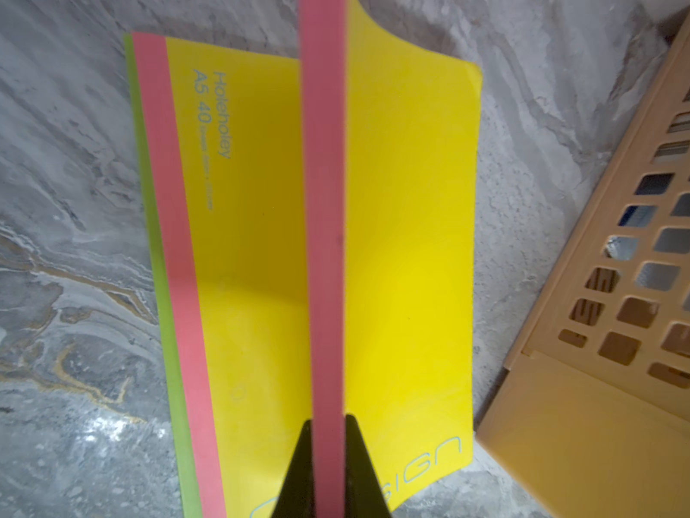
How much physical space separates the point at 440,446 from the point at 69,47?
23.9 centimetres

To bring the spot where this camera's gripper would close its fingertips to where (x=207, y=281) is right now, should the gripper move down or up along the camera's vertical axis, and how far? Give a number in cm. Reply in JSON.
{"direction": "up", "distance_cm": 4.4}

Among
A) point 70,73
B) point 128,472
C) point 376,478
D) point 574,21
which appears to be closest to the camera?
point 376,478

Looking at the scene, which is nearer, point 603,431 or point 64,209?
point 64,209

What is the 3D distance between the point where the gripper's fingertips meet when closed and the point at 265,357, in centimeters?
4.6

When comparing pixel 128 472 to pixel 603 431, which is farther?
pixel 603 431

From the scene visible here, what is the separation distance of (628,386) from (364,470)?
15.6cm

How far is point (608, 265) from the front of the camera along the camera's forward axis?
181 mm

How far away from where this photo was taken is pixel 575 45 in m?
0.181

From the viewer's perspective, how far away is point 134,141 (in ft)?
0.348

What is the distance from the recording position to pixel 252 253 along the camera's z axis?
0.119m

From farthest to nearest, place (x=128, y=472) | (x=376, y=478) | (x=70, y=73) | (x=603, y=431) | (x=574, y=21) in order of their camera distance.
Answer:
(x=574, y=21)
(x=603, y=431)
(x=128, y=472)
(x=70, y=73)
(x=376, y=478)

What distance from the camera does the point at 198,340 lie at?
11.7cm

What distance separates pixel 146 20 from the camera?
0.103m

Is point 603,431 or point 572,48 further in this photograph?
point 572,48

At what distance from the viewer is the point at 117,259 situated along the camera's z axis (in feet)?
0.358

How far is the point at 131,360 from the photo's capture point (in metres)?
0.116

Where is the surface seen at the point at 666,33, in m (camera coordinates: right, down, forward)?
(0.223, -0.147, 0.218)

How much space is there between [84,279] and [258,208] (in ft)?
0.233

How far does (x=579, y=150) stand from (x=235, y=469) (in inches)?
10.37

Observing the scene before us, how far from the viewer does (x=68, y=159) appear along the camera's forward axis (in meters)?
0.099

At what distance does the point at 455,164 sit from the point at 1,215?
0.183 meters

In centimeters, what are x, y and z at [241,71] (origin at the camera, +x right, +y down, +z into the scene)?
(-3.9, -6.6, 10.8)

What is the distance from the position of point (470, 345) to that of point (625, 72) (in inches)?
7.69

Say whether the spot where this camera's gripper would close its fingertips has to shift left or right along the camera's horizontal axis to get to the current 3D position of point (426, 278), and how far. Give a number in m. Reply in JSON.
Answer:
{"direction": "right", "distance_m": 0.045}

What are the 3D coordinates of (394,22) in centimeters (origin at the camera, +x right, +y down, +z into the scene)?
(2.3, -10.2, 13.8)

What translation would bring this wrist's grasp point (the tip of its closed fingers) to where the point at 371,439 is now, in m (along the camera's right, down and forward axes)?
(0.018, 0.031, 0.047)
